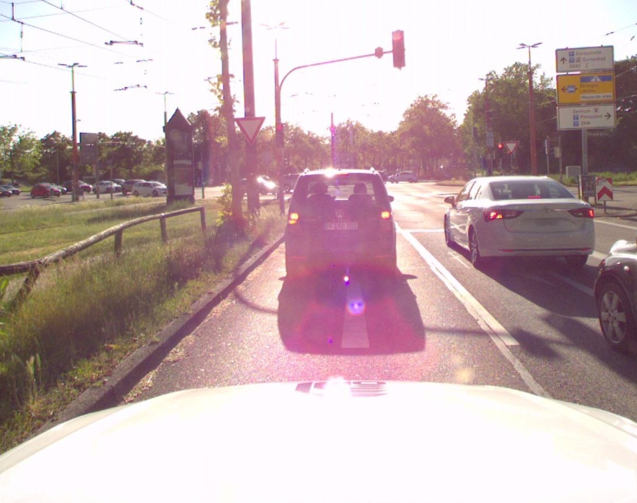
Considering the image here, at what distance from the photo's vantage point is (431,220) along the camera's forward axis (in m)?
18.0

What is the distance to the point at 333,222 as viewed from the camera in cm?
820

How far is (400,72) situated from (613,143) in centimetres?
5750

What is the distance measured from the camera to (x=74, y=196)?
51669 millimetres

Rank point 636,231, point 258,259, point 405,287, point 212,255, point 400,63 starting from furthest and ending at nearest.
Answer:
point 400,63, point 258,259, point 212,255, point 405,287, point 636,231

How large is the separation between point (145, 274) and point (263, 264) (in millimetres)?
2757

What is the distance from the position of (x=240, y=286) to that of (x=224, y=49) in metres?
6.60

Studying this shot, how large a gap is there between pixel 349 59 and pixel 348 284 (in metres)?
11.2

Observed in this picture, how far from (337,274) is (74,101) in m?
49.9

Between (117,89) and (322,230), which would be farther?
(117,89)

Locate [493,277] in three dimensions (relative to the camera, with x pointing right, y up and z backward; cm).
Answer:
(253, -35, -810)

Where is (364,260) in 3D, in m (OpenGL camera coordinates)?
(0.69, -0.11, -8.42)

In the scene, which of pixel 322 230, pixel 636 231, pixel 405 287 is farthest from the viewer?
pixel 322 230

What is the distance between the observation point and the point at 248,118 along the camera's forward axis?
14.4 m

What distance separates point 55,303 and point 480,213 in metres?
6.08

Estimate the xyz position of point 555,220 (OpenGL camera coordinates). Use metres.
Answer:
(3.50, 0.44, -8.11)

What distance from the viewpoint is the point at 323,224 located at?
25.5 ft

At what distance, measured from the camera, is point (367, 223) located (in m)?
8.18

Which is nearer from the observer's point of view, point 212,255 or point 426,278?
point 426,278

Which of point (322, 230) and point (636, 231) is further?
point (322, 230)

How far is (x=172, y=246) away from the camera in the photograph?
924 cm

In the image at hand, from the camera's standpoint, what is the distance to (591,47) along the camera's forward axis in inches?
819

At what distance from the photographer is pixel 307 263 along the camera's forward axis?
8363mm
